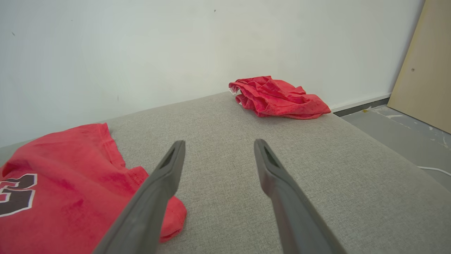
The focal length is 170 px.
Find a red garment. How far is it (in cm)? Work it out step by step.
Pixel: (270, 96)
Endpoints: (238, 95), (320, 99)
Apparent size = sqrt((320 - 238)^2 + (99 - 95)^2) = 82 px
Physical size ≈ 16.3 cm
Distance = focal length * physical size / apparent size = 170 * 16.3 / 82 = 33.8 cm
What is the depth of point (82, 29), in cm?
47.3
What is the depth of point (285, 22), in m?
0.608
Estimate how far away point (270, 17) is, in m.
0.586
